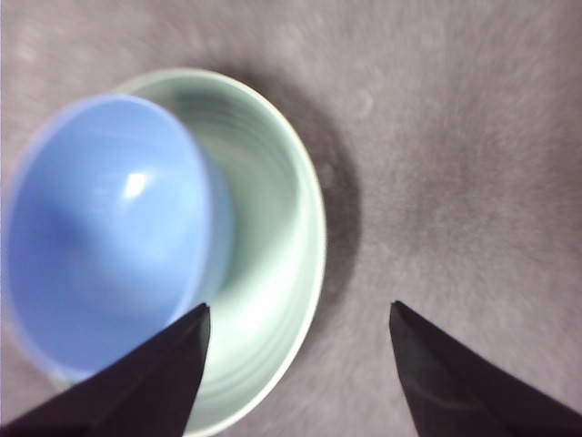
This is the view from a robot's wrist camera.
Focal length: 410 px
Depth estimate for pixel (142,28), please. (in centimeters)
The camera's distance to pixel (142,28) comes out to 28.4 centimeters.

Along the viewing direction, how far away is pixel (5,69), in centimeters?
The camera sees pixel (5,69) at a depth of 33.7 centimeters.

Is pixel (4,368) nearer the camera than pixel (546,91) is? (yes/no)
no

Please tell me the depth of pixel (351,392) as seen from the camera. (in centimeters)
The distance from the camera to pixel (351,392) is 20.0 centimeters.

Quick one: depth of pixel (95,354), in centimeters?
Pixel (95,354) appears at a camera distance of 20.3 centimeters.

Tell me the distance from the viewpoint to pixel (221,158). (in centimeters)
The camera sees pixel (221,158) at a depth of 24.5 centimeters.

